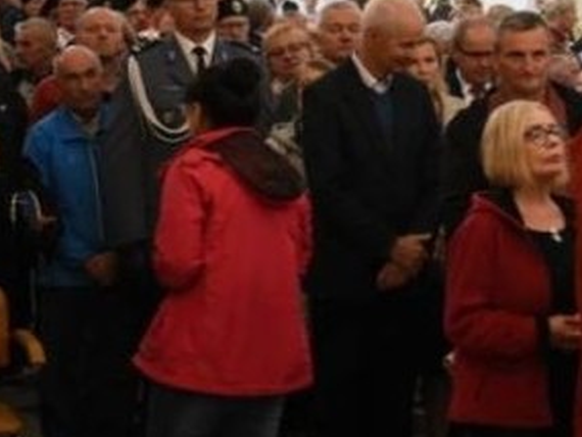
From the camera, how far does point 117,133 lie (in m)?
7.81

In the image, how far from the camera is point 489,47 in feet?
26.6

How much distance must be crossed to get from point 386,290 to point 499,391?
1837 millimetres

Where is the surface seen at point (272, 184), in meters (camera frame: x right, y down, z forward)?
(-0.05, -0.09, 5.96)

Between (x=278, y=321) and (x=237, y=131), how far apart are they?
55 cm

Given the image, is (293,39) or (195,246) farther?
(293,39)

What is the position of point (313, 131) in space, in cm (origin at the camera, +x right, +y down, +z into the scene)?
(8, -30, 736)

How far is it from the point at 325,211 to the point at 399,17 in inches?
28.7

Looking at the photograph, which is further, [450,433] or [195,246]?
[450,433]

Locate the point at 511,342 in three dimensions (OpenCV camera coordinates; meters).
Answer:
(0.58, 0.33, 5.57)

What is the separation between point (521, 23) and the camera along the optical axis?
6.91 metres

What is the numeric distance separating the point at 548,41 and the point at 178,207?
1689 millimetres

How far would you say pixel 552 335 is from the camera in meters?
5.57

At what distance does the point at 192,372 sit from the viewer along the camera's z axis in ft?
19.4

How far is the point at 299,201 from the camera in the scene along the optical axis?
20.1 feet

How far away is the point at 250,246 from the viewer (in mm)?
5985

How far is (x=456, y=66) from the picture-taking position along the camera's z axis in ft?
29.1

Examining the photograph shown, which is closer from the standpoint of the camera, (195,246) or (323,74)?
(195,246)

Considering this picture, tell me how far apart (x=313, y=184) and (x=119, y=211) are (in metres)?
0.80

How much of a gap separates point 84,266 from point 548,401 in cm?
293

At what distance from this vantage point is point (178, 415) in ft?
19.6
